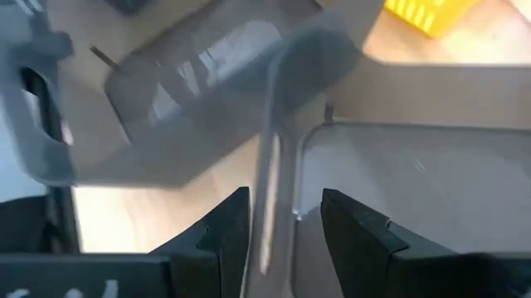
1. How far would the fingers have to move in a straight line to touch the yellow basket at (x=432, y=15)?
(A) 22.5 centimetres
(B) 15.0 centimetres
(B)
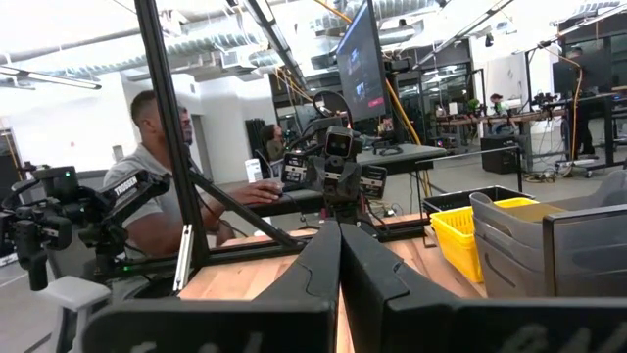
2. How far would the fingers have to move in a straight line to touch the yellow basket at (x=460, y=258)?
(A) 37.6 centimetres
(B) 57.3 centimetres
(A)
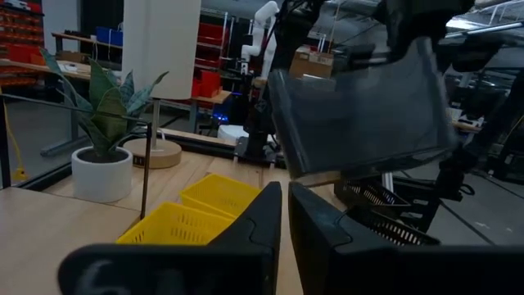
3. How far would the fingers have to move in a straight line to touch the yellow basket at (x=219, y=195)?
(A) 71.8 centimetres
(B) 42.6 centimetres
(B)
